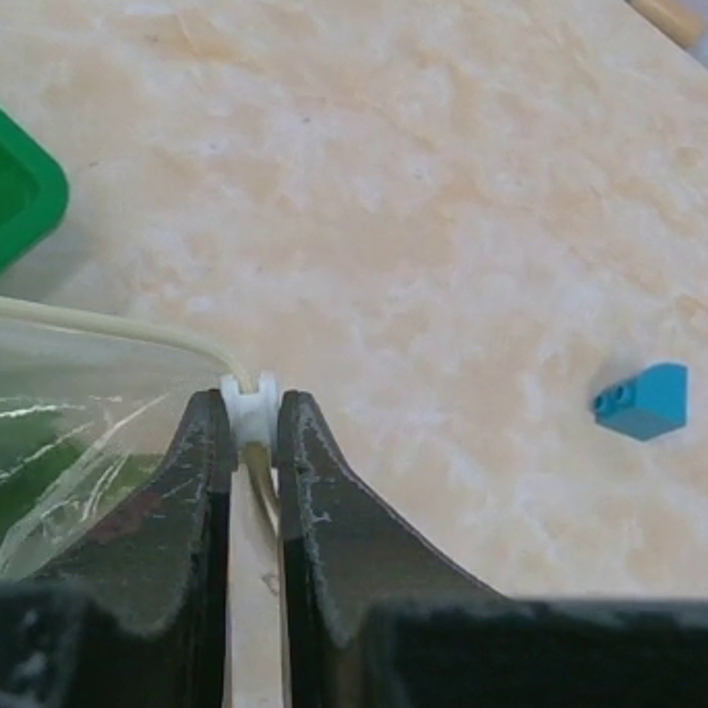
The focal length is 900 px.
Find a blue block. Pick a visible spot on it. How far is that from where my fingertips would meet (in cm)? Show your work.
Where the fingertips would meet: pixel (264, 409), depth ≈ 14.9 cm
Blue block: pixel (638, 408), depth ≈ 42.2 cm
Forward = object depth − fingertip depth = 42.2 − 14.9 = 27.3 cm
Right of the fingertips ≈ 16.9 cm
Down from the fingertips ≈ 3.8 cm
Total distance = √(forward² + right² + down²) = √(27.3² + 16.9² + 3.8²) = 32.3 cm
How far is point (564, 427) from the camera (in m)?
0.439
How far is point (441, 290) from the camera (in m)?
0.446
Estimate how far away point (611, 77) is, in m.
0.552
